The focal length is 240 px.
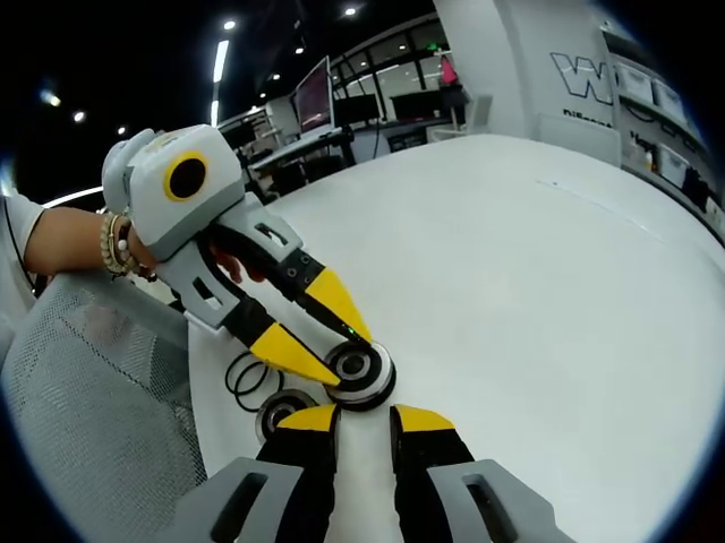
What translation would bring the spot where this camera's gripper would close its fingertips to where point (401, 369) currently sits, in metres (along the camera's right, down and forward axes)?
(0.018, -0.010, 0.017)

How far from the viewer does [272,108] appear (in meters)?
3.924

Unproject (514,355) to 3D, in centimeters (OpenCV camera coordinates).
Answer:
(9.5, 4.4, 12.7)

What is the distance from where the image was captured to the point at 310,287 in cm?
12.9

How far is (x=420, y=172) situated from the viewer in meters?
0.438

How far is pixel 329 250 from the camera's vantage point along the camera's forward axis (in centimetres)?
27.3

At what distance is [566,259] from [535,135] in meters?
1.022

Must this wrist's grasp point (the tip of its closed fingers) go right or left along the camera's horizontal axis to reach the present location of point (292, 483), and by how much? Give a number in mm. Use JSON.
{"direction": "left", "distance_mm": 24}

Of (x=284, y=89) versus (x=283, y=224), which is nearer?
(x=283, y=224)

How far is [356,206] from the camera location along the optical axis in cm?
36.0

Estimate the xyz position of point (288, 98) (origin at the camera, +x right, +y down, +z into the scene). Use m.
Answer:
(-1.725, -4.216, 3.933)

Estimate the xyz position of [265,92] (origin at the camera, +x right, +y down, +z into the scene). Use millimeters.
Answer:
(-2163, -4236, 3569)

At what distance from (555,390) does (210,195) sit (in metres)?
0.229

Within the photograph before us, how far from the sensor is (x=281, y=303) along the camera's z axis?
0.721 ft

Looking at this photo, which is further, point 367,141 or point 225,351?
point 367,141

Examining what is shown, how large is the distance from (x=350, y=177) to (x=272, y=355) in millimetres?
500

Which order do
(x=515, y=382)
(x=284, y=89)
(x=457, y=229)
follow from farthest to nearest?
(x=284, y=89)
(x=457, y=229)
(x=515, y=382)

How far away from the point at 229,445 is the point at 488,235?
29.7 cm

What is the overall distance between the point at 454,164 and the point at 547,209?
272 millimetres

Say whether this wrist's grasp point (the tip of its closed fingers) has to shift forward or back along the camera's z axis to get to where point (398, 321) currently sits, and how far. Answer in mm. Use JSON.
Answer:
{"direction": "forward", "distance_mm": 47}

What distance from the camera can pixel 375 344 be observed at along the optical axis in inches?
5.36

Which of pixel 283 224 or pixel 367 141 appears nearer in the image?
pixel 283 224

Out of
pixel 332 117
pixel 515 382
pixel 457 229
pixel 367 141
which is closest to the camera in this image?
pixel 515 382

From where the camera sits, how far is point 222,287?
0.376 feet

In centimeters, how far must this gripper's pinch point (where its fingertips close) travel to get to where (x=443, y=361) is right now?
4.9

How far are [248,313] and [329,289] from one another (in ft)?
0.152

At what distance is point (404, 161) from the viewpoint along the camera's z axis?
544mm
